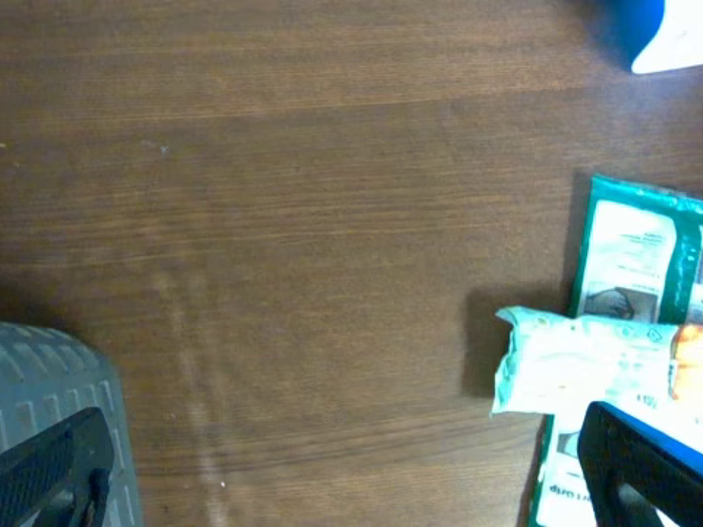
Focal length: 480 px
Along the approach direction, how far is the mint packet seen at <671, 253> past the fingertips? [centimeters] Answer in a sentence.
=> The approach depth from the fingertips to the mint packet seen at <671, 253> is about 25cm.
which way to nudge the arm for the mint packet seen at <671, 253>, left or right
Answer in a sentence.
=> The mint packet seen at <671, 253> lies to the gripper's right.
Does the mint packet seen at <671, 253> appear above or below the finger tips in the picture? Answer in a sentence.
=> In the picture, the mint packet seen at <671, 253> is above the finger tips.
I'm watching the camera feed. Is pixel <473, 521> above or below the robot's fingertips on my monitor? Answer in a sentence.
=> In the image, pixel <473, 521> is below the robot's fingertips.
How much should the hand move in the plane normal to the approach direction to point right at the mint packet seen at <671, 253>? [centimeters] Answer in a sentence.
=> To center the mint packet seen at <671, 253> on the tool axis, the gripper moves 24cm right and 8cm down.
